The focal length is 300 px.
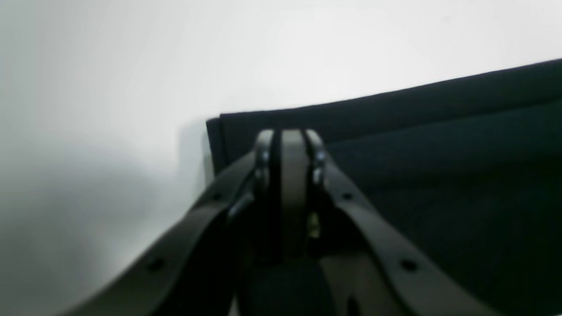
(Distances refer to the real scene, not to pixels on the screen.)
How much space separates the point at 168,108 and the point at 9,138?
0.11 m

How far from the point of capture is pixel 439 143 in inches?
7.43

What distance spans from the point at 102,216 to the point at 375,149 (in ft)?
0.59

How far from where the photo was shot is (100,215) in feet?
0.65

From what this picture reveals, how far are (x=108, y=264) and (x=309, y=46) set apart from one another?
0.20m

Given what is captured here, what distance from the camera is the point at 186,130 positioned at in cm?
20.4

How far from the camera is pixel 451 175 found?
0.615 feet

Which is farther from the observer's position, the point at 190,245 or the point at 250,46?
the point at 250,46

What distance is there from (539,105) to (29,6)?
1.162ft

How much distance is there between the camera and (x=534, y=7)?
20.8cm

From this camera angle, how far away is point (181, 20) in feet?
0.69

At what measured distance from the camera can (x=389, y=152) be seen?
0.613 feet

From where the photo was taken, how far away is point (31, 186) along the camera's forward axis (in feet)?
0.66

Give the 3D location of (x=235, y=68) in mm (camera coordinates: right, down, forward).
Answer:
(-31, -61, 207)

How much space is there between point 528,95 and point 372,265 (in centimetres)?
20.4

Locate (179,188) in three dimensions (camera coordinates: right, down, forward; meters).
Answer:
(-0.066, 0.020, 0.200)

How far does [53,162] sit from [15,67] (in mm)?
73

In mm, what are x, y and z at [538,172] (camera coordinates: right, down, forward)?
(164, 9, 189)

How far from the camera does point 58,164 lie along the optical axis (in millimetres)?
201

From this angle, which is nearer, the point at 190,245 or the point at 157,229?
the point at 190,245
